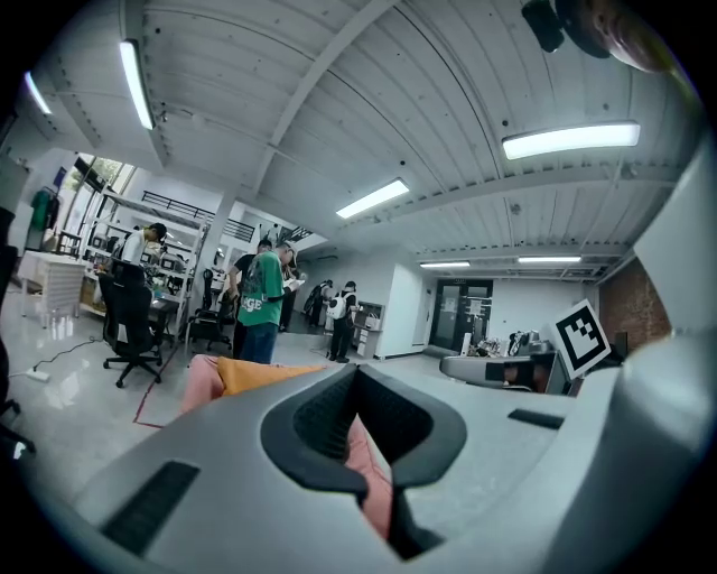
Checking the spot at column 473, row 267 against the pillow at column 253, row 373, the one with less depth is the pillow at column 253, row 373.
The spot at column 457, row 163 is at a depth of 1.5m.
Of the pair the spot at column 415, row 339 and the spot at column 505, row 228, the one farther out is the spot at column 415, row 339.
As the crow flies, the pillow at column 253, row 373 to the spot at column 457, row 163 is 2.5m.
The spot at column 329, row 360 lies at roughly 3.2m from the camera.
The z-distance from the camera to the spot at column 355, row 343 is 4.2m.
